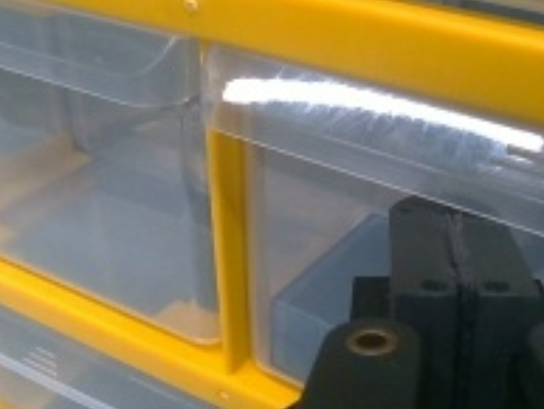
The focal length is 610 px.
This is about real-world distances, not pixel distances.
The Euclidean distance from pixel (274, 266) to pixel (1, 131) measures 0.08 m.
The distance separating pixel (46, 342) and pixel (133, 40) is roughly 0.11 m.
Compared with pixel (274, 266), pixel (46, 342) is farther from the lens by 0.05 m.
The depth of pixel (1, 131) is 0.17 m.
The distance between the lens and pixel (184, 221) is 0.15 m.
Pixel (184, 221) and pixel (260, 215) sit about 0.02 m from each other.
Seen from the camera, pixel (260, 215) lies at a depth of 0.14 m.
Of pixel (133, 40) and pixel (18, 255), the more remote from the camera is pixel (18, 255).
